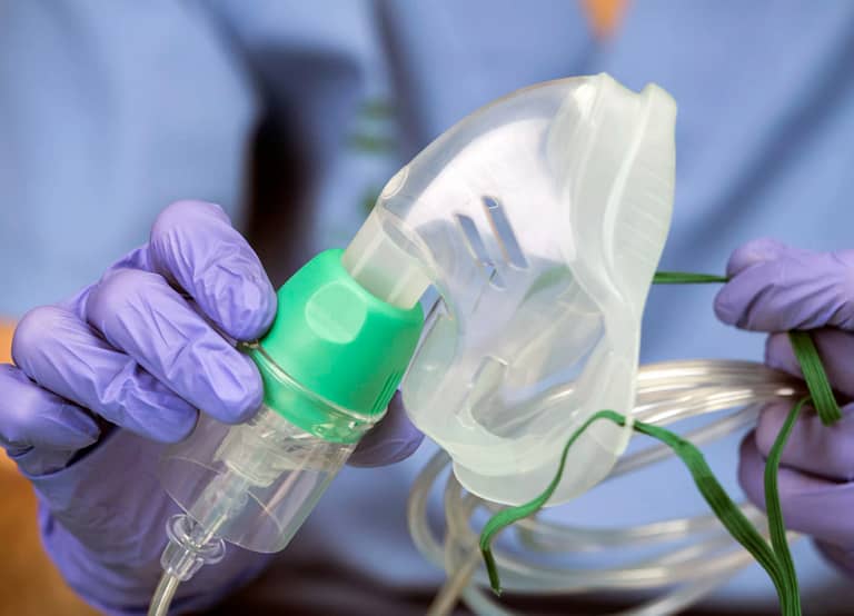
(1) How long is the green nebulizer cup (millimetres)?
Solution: 83 mm
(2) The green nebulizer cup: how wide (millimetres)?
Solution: 37 mm
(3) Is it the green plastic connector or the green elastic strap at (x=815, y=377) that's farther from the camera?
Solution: the green elastic strap
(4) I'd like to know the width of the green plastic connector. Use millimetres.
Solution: 38 mm
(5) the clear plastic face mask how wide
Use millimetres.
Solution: 72 mm
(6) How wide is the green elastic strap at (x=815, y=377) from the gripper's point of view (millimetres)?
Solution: 6 mm
